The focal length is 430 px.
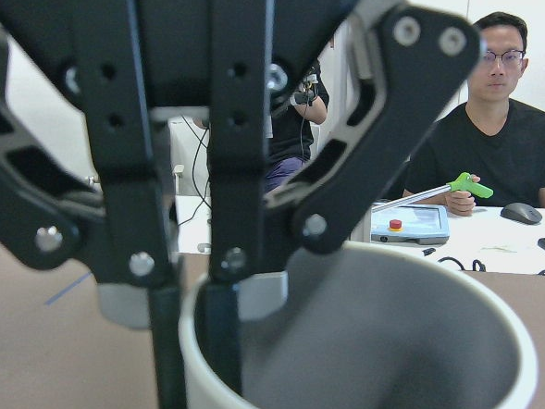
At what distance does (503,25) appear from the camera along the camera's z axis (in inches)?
48.58

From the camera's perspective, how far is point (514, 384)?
92 mm

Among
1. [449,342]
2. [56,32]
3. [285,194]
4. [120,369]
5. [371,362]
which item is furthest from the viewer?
[120,369]

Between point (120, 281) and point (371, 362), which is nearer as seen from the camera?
point (120, 281)

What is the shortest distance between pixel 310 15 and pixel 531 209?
4.150 ft

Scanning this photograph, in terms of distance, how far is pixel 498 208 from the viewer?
125.6cm

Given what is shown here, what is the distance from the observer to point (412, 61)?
0.091m

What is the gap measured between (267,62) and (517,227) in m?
1.202

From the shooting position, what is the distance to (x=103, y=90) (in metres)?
0.085

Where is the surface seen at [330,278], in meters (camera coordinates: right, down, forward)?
(0.021, 0.027, 0.154)

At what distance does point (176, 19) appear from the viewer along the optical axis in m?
0.085

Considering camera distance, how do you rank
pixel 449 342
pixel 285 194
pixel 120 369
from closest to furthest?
pixel 285 194 < pixel 449 342 < pixel 120 369

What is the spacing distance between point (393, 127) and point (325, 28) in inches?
1.02

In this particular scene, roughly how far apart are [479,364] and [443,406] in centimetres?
2.2

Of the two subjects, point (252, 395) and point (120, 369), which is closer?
point (252, 395)

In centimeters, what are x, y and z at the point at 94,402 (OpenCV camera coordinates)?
(-16.6, 18.6, 40.3)

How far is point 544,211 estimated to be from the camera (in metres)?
1.214

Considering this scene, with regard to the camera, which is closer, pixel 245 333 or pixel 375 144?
pixel 375 144

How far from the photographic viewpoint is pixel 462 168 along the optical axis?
138.0 cm

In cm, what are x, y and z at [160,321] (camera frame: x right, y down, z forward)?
(-2.7, 2.9, 10.5)

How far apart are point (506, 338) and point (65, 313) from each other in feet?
1.865

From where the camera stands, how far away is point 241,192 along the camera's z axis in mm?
98

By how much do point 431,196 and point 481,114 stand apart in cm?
32.8
